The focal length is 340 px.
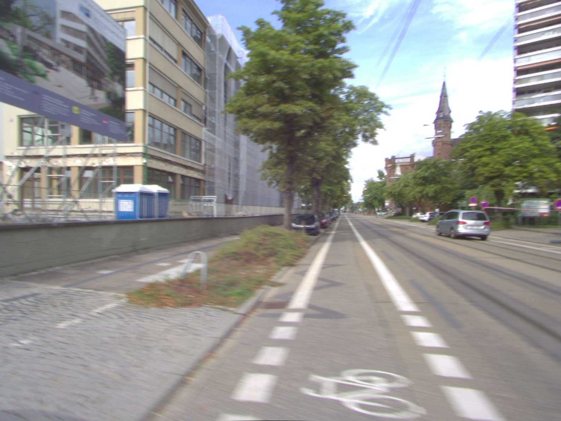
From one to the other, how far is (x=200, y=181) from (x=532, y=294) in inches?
1371

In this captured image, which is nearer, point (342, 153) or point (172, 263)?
point (172, 263)

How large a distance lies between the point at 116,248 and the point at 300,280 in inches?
214

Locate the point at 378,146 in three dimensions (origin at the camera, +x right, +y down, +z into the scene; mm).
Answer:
(7030, -4414, 25113)

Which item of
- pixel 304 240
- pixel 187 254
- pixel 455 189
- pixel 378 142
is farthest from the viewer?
pixel 455 189

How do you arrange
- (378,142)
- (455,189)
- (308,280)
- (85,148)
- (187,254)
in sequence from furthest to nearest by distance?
(455,189)
(85,148)
(378,142)
(187,254)
(308,280)

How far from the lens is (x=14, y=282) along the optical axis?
6.28m

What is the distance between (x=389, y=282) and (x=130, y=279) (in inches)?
222

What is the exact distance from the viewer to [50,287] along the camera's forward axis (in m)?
6.18

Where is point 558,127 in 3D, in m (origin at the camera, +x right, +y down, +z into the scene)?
(33.02, -9.51, 42.39)

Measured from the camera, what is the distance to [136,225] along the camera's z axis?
10.6m

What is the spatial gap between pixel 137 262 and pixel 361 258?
23.0ft

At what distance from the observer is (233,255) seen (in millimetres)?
9240

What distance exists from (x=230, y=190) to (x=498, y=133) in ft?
93.6

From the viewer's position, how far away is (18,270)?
6702mm

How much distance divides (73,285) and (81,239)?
7.44ft

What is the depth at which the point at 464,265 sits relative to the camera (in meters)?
10.3

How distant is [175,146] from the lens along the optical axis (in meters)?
32.5

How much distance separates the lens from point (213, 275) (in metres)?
8.02

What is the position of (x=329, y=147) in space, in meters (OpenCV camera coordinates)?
(3.26, -4.05, 23.39)

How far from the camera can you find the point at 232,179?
4348cm

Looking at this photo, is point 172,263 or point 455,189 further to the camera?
point 455,189

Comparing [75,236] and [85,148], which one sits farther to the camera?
[85,148]
